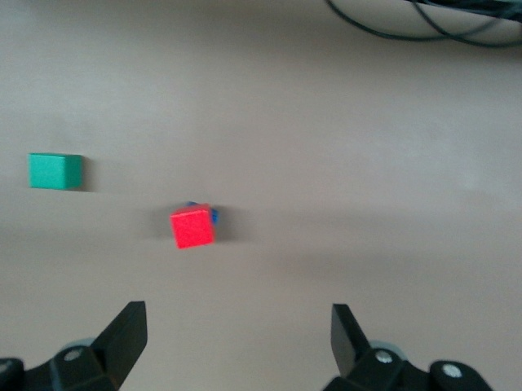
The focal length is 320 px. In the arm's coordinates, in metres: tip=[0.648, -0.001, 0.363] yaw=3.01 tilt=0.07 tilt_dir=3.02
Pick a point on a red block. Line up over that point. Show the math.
Red block: pixel (191, 221)
Going straight down, the gripper lands at: (238, 207)
Error right in the picture ≈ -0.064 m
Error up in the picture ≈ -0.004 m
Picture right, in the arm's axes = (cos(yaw), sin(yaw)) = (cos(3.01), sin(3.01)) = (-0.991, 0.131)
Picture up, in the arm's axes = (-sin(yaw), cos(yaw)) = (-0.131, -0.991)
Move = error right × picture right + error up × picture up = -0.064 × (-0.991, 0.131) + (-0.004) × (-0.131, -0.991) = (0.064, -0.004) m
Goal = tip + move = (0.648, -0.001) + (0.064, -0.004) = (0.712, -0.005) m
Length of the move = √(0.064² + (-0.004)²) = 0.064 m
Lined up to begin with (within 0.02 m)? 0.064 ≥ 0.02, so no
